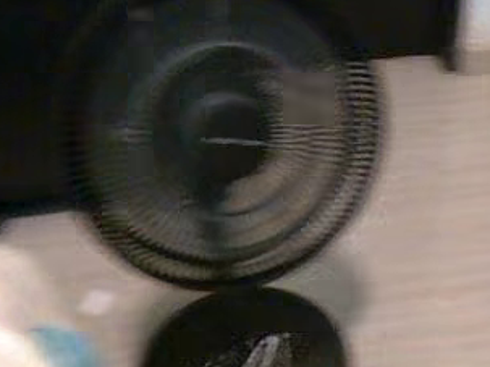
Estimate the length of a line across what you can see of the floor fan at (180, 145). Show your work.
Actual size ≈ 31.3 cm
Edges: (67, 155), (379, 129)
Size in the image = √((379 − 67)² + (155 − 129)²) = 313 px
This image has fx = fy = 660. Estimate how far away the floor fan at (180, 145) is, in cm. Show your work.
Distance = focal length × actual size / size in the image = 660 × 31.3 / 313 = 66.0 cm
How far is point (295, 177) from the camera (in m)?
0.70
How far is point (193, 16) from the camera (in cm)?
59.7
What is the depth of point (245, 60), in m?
0.63
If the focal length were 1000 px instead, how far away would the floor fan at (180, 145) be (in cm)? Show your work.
Distance = focal length × actual size / size in the image = 1000 × 31.3 / 313 = 100.0 cm
